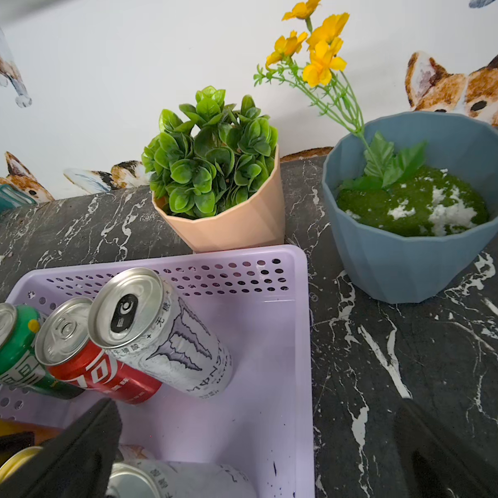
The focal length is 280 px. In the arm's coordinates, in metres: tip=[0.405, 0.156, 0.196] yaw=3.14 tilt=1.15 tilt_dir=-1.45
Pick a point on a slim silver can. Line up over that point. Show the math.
Slim silver can: at (145, 325)
Where the gripper would land: (301, 447)
Gap right in the picture ≈ -0.083 m
Gap up in the picture ≈ 0.055 m
Picture right, in the arm's axes = (cos(yaw), sin(yaw)) = (cos(3.14), sin(3.14)) = (-1.000, 0.002)
Picture up, in the arm's axes = (-sin(yaw), cos(yaw)) = (-0.002, -1.000)
Move = gap right * picture right + gap up * picture up = -0.083 * (-1.000, 0.002) + 0.055 * (-0.002, -1.000) = (0.083, -0.055) m
Goal = tip + move = (0.405, 0.156) + (0.083, -0.055) = (0.488, 0.101) m
Distance to move = sqrt(0.083^2 + (-0.055)^2) = 0.100 m
Lined up before the move (within 0.02 m)? 0.100 >= 0.02, so no
